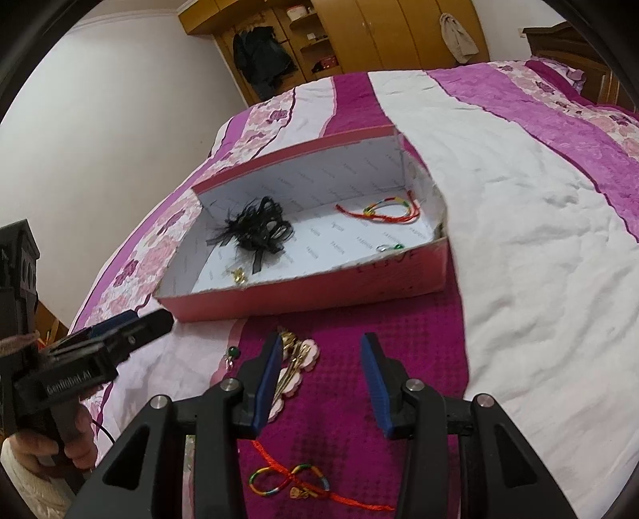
whats closer to the camera pixel (284, 221) or pixel (225, 102) -> pixel (284, 221)
I want to know how far pixel (457, 402) is from the camera. (in centimetres) Leave out the unit. -> 7.0
What is the true 3D distance from pixel (284, 221) to pixel (343, 462)? (in centimetres) Leave out the unit. -> 23.9
depth from camera for pixel (262, 262)
(in centimetres) Leave out the unit. -> 25.6
Please compare pixel (516, 180) and pixel (343, 462) and say which is nearer to the camera. -> pixel (343, 462)
Need depth of pixel (201, 143) from the camera. (in centimetres) Leave out the unit. -> 193.9
how far away is pixel (201, 143) from pixel (516, 180)
(in centimetres) Leave out the unit. -> 253.0
